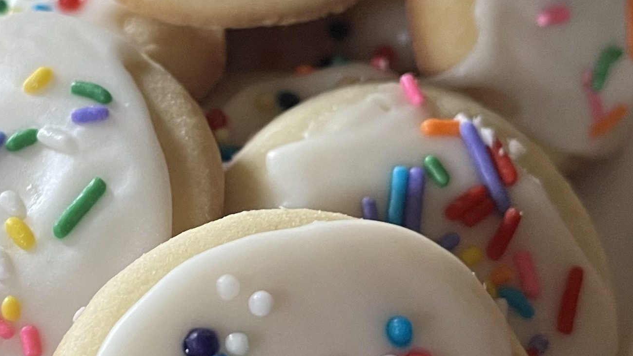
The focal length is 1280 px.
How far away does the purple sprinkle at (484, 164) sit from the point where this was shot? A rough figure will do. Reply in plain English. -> The distance between the camera and the purple sprinkle at (484, 164) comes out to 166 millimeters.
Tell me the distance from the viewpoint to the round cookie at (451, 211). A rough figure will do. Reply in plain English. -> The image puts the round cookie at (451, 211) at a depth of 163 millimeters.
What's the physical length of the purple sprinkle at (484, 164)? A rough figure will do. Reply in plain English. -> The true length of the purple sprinkle at (484, 164), not its pixel size, is 13 millimeters.
